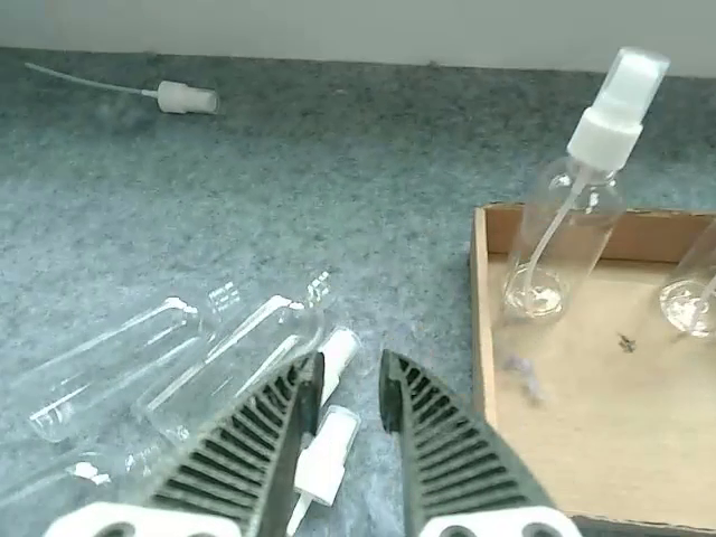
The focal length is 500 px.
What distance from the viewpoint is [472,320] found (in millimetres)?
270

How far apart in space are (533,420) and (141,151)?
32.0 cm

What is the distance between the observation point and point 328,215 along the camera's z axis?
33.2 cm

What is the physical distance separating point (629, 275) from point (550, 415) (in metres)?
0.10

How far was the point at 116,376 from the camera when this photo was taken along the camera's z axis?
0.27 m

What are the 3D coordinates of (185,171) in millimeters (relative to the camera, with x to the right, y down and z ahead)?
(-132, -69, 359)

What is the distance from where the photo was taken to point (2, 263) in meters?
0.32

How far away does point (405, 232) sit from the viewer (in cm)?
32.2

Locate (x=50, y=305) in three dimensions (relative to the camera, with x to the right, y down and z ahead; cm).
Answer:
(-18.9, 2.2, 29.9)

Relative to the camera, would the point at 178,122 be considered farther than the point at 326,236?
Yes

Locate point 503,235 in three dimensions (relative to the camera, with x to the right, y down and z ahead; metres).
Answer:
(0.076, -0.020, 0.290)

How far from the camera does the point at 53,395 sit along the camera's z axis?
26.7 cm

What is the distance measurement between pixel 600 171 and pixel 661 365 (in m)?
0.12

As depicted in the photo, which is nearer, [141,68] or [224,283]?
[224,283]

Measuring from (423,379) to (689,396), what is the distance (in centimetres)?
20.6

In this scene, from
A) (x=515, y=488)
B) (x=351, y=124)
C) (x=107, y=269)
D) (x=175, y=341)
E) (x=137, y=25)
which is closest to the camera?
(x=515, y=488)

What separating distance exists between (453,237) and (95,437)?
8.91 inches

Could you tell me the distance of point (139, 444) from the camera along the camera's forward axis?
251 millimetres

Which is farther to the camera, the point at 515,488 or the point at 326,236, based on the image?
the point at 326,236

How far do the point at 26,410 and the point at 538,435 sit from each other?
0.859ft

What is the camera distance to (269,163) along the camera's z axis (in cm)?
36.0

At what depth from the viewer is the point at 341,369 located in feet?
0.85

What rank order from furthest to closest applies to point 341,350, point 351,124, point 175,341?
point 351,124
point 175,341
point 341,350
